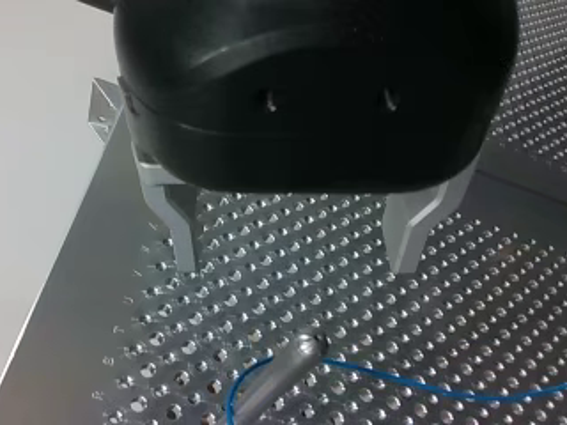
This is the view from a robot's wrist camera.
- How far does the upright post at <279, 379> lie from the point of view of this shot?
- 0.191 metres
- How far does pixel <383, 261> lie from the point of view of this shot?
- 0.425 metres
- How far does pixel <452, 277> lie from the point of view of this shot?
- 0.448 metres
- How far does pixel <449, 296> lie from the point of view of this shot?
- 0.430 metres
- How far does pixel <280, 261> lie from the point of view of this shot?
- 0.389 metres
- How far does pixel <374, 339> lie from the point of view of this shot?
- 0.380 metres
